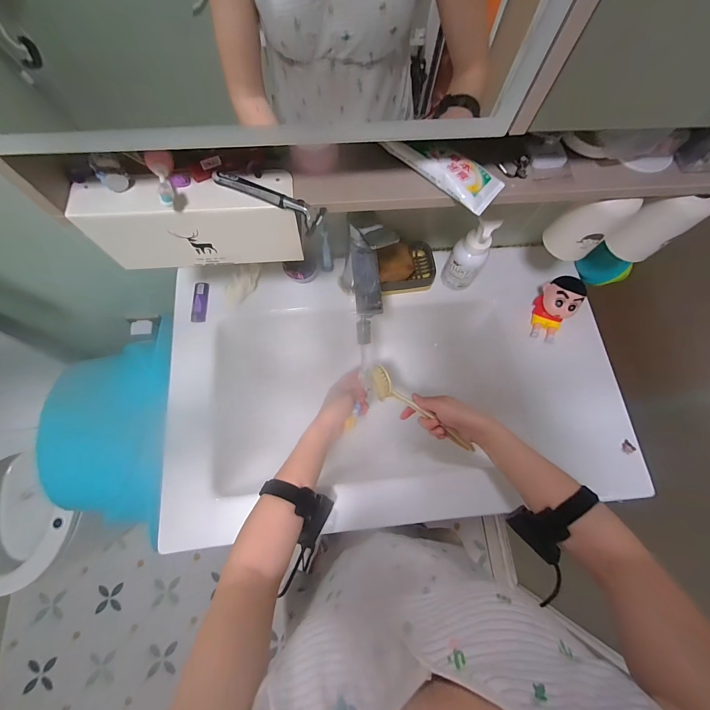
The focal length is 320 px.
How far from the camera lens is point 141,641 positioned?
1.100m

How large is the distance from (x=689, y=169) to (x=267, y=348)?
2.179 feet

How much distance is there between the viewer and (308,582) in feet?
1.764

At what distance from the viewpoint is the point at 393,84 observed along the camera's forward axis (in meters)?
0.638

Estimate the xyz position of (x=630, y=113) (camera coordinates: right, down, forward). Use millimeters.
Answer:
(473, -414, 552)

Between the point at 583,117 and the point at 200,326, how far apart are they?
0.824 meters

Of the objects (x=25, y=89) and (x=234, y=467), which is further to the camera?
(x=25, y=89)

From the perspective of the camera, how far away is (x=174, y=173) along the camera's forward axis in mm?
340

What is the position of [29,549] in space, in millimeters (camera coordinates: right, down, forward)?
(-951, 568, 939)

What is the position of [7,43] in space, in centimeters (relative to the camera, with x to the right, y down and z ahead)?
(-129.0, -115.5, 119.2)

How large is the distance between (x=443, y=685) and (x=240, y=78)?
0.798 m

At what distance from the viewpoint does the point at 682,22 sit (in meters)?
0.465

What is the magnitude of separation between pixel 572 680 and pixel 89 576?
4.985ft

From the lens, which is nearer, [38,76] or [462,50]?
[462,50]

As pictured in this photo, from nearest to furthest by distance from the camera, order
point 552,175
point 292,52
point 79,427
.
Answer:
point 552,175 → point 292,52 → point 79,427

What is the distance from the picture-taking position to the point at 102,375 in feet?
2.373

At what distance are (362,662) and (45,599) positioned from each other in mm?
1551

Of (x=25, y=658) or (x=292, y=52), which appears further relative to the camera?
(x=25, y=658)

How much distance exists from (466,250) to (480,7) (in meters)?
0.387

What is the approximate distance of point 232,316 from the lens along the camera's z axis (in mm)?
601

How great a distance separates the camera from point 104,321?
768 millimetres

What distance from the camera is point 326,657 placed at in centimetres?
21.7

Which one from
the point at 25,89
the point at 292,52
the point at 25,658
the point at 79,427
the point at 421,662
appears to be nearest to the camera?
the point at 421,662
